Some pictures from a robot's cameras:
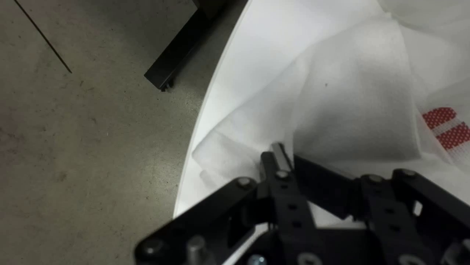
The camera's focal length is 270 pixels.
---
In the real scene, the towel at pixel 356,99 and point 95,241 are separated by 1.14 m, point to point.
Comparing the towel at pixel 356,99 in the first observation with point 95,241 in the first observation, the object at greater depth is point 95,241 in the first observation.
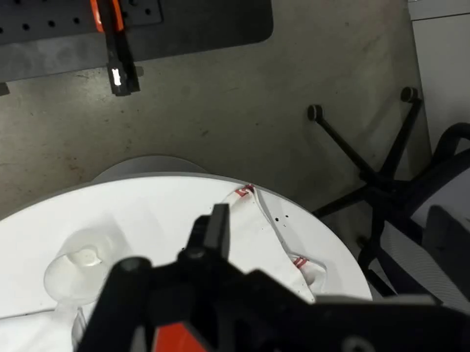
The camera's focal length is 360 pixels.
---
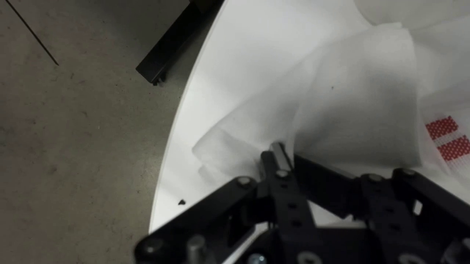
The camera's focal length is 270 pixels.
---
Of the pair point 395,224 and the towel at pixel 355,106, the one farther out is the towel at pixel 355,106.
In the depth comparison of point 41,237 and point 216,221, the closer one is point 216,221.
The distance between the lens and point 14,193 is 1.04 m.
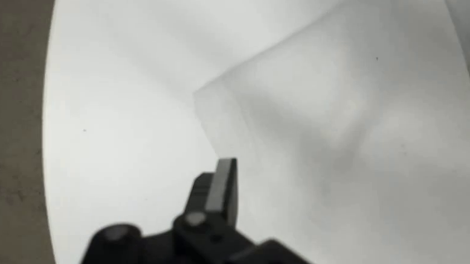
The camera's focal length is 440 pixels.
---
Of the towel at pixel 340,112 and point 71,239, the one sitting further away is point 71,239.
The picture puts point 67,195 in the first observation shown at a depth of 1.03 m.
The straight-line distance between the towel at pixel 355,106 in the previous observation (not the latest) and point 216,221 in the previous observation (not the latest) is 0.10 m.
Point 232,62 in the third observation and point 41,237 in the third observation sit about 1.23 m from each other.
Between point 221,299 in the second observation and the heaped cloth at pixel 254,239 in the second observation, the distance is 0.50 m.
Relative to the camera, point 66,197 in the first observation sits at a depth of 1.03 m.
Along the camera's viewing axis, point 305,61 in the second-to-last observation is 0.16 m out.
